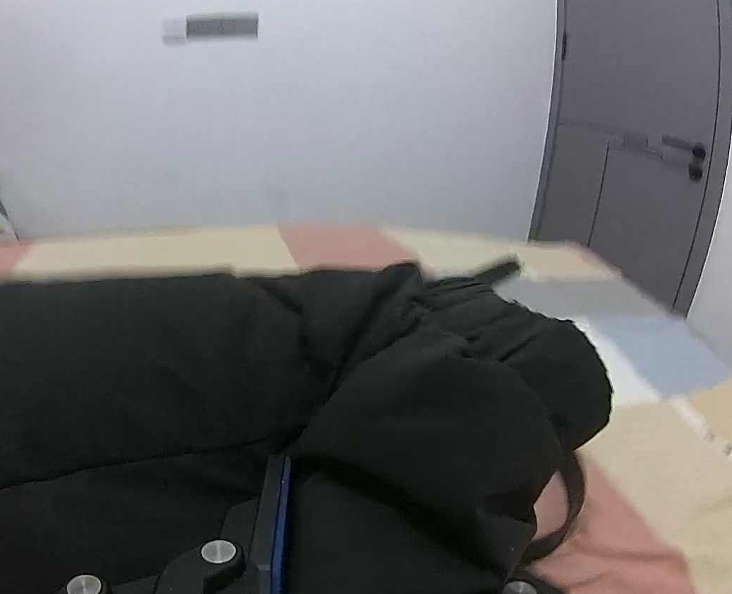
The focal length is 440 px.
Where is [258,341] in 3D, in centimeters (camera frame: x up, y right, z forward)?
(-1.5, -3.6, 14.4)

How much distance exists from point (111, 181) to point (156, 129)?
26.3 cm

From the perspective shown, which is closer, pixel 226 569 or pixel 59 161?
pixel 226 569

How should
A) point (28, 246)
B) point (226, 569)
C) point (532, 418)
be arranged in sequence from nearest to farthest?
1. point (226, 569)
2. point (532, 418)
3. point (28, 246)

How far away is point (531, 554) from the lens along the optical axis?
21.6 centimetres

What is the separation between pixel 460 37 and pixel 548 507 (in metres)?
1.707

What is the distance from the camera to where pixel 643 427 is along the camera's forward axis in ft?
1.149

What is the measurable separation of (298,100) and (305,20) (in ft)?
1.051

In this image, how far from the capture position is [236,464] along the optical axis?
128mm

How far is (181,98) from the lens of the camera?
135.4 cm

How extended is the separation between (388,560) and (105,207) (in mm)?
1727

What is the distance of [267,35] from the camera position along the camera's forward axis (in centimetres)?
133.4

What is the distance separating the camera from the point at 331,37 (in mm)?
1386

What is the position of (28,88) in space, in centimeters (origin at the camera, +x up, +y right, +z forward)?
(85.7, -121.4, 113.9)

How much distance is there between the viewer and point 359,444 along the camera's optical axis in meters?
0.087

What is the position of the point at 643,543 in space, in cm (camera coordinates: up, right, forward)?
(-16.3, 20.7, 22.7)

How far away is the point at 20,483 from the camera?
0.102 metres

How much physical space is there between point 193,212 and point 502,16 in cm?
148.5

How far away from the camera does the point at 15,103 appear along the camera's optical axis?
1140 mm

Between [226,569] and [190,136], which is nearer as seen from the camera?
[226,569]

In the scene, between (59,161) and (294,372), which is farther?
(59,161)

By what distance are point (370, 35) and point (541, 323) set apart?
1625 millimetres

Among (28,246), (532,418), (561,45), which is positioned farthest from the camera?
(561,45)
